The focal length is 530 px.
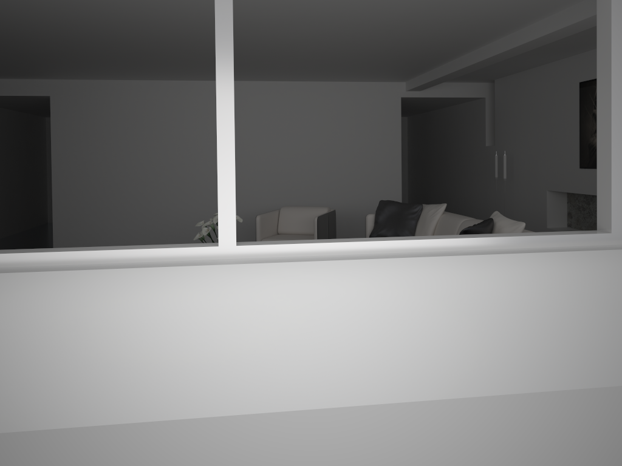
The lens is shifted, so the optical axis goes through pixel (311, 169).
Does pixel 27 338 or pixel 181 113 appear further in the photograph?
pixel 181 113

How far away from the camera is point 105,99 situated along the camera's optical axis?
7.79 m

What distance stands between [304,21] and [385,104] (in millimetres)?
3959

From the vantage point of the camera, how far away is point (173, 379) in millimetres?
2720

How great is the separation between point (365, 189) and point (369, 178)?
192 mm

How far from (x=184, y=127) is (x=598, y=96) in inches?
243

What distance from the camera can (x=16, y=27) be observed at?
4684 mm

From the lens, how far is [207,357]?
274cm

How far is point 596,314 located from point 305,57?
166 inches

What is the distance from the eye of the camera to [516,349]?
297cm

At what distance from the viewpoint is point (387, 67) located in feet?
22.8

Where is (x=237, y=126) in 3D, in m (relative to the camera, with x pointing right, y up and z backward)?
(-1.11, 0.64, -8.05)

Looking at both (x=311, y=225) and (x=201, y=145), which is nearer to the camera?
(x=311, y=225)

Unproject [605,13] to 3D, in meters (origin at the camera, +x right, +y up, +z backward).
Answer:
(1.49, 0.79, -2.71)

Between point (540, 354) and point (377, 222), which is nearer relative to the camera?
point (540, 354)

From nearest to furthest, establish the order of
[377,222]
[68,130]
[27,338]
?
[27,338], [377,222], [68,130]

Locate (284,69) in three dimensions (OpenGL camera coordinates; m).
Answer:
(-0.35, 1.31, -7.06)

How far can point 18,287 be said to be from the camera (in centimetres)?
261

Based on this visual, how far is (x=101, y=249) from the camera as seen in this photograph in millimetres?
2375

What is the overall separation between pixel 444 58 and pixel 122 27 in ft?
12.1

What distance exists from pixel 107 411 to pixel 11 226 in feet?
27.0

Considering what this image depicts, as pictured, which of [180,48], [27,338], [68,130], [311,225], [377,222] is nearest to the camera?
[27,338]

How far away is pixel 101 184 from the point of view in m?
7.80
